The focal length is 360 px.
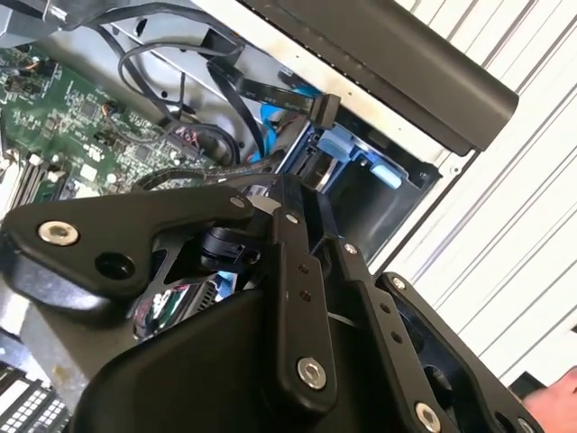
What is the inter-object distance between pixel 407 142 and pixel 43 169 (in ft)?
1.028

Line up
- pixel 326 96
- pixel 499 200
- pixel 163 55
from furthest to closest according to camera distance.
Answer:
1. pixel 499 200
2. pixel 163 55
3. pixel 326 96

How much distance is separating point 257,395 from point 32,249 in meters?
0.048

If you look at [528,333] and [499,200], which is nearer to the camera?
[499,200]

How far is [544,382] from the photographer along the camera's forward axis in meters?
0.524

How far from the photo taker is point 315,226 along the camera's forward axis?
139mm

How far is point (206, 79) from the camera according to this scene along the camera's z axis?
228mm

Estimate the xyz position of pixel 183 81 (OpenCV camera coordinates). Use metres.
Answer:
(-0.087, -0.111, 0.298)

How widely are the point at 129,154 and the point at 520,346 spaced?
450mm

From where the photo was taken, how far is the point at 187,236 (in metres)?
0.095

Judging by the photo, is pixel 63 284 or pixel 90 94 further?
pixel 90 94

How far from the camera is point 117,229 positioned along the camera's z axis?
0.078m

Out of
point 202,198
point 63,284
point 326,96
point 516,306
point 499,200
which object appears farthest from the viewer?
point 516,306

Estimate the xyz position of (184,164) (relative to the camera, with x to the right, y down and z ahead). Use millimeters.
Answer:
(-94, -46, 326)

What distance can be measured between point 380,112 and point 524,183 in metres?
0.246

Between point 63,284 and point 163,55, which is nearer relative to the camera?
point 63,284

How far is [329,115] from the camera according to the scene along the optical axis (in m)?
0.147

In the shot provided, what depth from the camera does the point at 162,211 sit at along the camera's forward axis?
0.091m

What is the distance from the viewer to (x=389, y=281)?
0.117 metres

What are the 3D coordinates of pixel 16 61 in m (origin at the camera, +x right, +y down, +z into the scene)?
(-0.235, -0.133, 0.306)

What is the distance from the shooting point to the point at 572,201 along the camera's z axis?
1.084 feet

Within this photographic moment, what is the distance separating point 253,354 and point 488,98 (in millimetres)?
151

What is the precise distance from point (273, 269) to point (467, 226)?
0.313 metres
